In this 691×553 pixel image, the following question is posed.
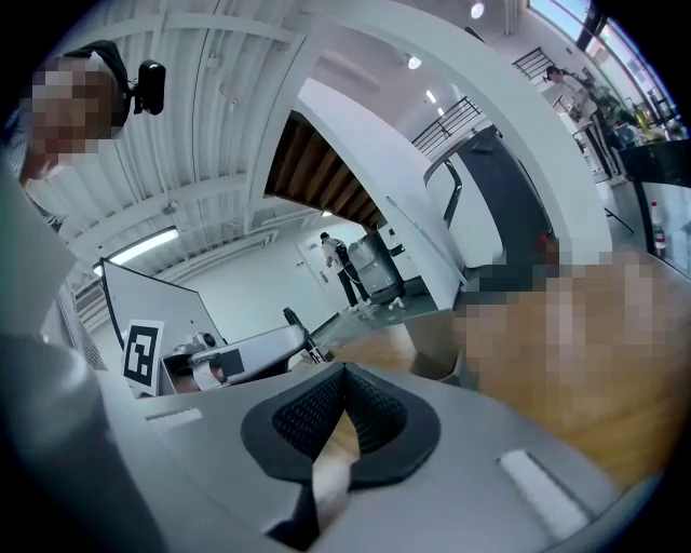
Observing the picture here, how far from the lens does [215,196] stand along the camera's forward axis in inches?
69.52

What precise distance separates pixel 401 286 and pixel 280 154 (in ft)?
7.997

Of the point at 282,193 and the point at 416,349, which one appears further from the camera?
the point at 282,193

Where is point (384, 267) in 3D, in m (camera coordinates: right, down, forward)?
(0.568, -0.172, 2.322)

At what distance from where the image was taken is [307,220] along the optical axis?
3.875 meters

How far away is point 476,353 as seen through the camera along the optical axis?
26.1 cm

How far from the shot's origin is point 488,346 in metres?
0.254

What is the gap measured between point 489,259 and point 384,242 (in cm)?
122.9

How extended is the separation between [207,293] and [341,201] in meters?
3.017

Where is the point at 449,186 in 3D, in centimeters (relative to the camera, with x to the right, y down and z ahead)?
(71.5, -64.0, 92.2)

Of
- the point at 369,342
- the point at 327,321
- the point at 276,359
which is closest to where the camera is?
the point at 276,359

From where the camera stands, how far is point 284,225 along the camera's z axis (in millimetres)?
3592

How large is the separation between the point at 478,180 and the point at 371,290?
2037 millimetres

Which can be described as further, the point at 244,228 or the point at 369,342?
the point at 244,228

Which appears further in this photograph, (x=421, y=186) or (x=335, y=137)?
(x=421, y=186)

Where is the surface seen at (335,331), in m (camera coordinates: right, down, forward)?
(-0.186, 0.915, 2.795)

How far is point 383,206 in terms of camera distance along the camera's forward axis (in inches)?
42.08

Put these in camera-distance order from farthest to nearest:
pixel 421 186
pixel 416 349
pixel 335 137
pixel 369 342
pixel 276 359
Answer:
1. pixel 421 186
2. pixel 335 137
3. pixel 369 342
4. pixel 416 349
5. pixel 276 359

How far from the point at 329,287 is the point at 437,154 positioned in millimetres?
6015

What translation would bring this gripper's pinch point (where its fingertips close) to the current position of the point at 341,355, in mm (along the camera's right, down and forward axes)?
(-10, 266, 534)

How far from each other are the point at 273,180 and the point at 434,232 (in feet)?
7.500

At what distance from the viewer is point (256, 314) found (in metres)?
2.895

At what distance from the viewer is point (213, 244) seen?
8.614 feet

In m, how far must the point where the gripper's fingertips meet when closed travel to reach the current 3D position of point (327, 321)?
3.563

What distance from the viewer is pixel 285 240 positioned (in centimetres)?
369.2

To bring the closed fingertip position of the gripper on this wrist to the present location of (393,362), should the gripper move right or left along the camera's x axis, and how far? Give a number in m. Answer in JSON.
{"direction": "right", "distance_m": 0.139}

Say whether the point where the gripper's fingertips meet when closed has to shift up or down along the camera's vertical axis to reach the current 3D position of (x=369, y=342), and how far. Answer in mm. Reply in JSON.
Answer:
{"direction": "down", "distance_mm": 196}
